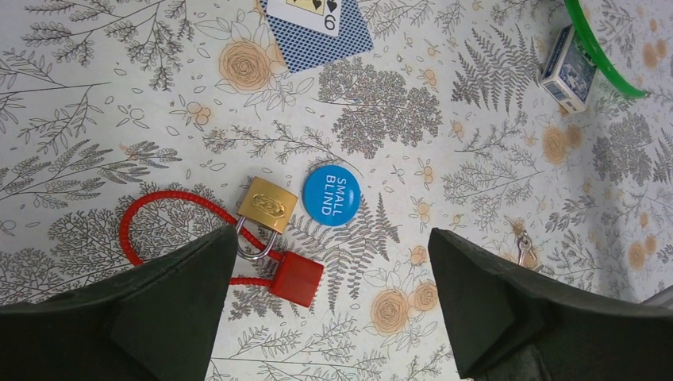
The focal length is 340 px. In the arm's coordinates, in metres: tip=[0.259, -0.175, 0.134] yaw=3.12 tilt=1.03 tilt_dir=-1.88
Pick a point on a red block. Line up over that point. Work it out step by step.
Red block: pixel (298, 278)
Spot straight below the gripper: (270, 232)
Error right in the picture ≈ 0.020 m
Error up in the picture ≈ -0.034 m
Picture right, in the arm's axes = (cos(yaw), sin(yaw)) = (cos(3.12), sin(3.12)) = (-1.000, 0.022)
Picture up, in the arm's axes = (-sin(yaw), cos(yaw)) = (-0.022, -1.000)
Move = error right * picture right + error up * picture up = 0.020 * (-1.000, 0.022) + (-0.034) * (-0.022, -1.000) = (-0.019, 0.034) m
Target = tip + move = (0.259, -0.175) + (-0.019, 0.034) = (0.240, -0.141) m
Distance to move = sqrt((-0.019)^2 + 0.034^2) = 0.039 m
Already lined up (within 0.02 m)? 0.039 >= 0.02, so no
